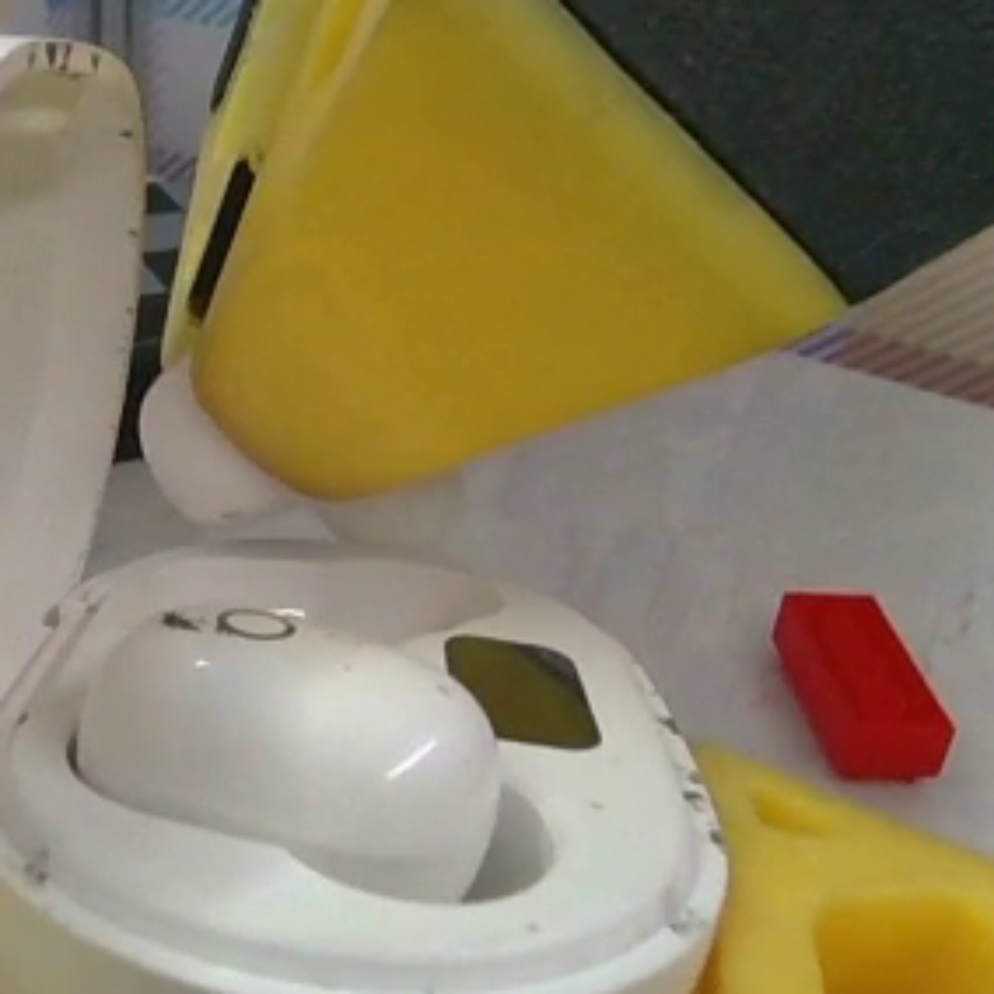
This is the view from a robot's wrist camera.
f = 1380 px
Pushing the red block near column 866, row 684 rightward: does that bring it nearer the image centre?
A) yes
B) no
B)
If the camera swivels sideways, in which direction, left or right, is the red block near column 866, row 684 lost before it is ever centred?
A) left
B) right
A)
